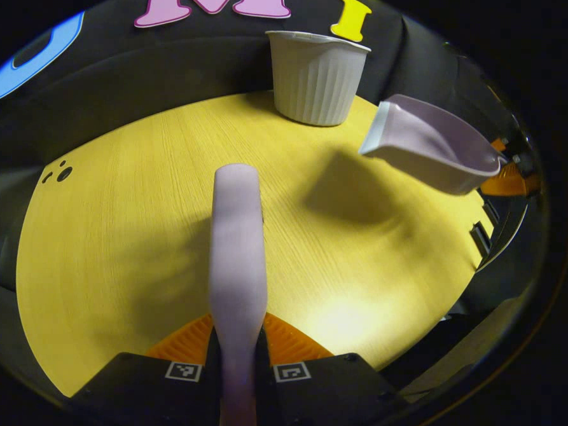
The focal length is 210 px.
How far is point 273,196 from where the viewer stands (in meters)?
0.263

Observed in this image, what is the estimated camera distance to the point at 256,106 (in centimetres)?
41.9

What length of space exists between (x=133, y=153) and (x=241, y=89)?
0.331 meters

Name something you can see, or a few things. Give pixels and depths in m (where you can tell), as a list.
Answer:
- bin (315, 77): 0.281 m
- yellow wood-grain worktop (116, 243): 0.190 m
- dustpan (426, 146)
- small broom (238, 243): 0.113 m

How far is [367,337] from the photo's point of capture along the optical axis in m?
0.172

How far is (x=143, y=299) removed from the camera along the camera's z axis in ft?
0.525

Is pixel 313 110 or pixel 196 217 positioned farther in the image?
pixel 313 110

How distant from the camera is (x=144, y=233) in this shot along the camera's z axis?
0.206 meters

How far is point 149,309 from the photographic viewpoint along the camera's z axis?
6.11 inches

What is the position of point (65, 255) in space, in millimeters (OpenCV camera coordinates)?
(-307, 69, 157)

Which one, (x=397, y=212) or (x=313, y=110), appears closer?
(x=397, y=212)

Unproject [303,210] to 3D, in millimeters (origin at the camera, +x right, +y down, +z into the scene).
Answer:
(25, -3, 255)

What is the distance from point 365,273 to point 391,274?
0.134ft

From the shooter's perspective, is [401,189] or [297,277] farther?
[401,189]

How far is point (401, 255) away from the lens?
0.776 feet

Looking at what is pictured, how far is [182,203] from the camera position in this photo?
239mm

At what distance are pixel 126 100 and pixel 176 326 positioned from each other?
501 mm

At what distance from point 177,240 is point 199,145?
0.199 m
